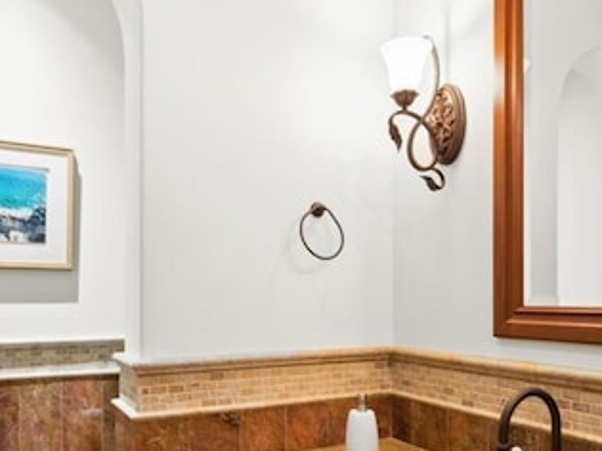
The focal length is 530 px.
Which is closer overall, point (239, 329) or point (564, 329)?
point (564, 329)

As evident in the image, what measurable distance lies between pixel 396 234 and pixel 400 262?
4.1 inches

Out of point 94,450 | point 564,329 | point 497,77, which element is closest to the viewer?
point 564,329

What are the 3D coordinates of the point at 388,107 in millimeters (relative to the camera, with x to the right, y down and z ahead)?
(303, -400, 1970)

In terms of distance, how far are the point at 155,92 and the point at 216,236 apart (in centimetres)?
45

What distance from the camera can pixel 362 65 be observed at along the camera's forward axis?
1.96m

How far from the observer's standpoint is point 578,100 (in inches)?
58.2

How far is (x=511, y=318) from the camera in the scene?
1473 mm

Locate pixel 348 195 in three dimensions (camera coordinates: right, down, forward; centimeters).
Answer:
(16, -9, 187)

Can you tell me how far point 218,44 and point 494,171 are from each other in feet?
2.96

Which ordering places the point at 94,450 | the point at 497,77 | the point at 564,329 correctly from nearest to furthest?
the point at 564,329 < the point at 497,77 < the point at 94,450

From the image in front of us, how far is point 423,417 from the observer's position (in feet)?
5.54

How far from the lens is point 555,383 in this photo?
1.34m

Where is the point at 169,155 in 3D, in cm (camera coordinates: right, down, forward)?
(-39, -19, 157)

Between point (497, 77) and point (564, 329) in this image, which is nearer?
point (564, 329)

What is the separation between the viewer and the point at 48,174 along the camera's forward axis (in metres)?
2.57

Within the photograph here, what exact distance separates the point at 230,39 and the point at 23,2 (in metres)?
1.54

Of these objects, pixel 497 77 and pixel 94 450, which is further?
pixel 94 450

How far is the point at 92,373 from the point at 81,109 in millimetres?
1328

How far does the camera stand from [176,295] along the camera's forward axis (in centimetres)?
153

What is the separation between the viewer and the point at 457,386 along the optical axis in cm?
160

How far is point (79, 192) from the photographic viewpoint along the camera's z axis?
2.67 m

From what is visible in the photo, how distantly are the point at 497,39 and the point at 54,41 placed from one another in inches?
83.5
